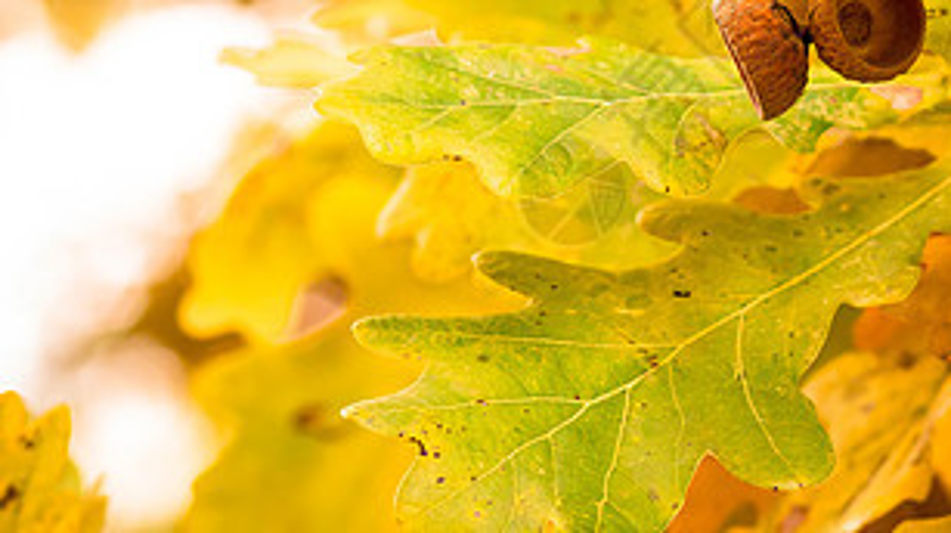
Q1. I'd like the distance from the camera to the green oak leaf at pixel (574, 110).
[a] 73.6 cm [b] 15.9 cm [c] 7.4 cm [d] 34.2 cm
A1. d

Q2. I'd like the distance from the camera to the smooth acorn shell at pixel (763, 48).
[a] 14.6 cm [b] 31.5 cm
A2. b

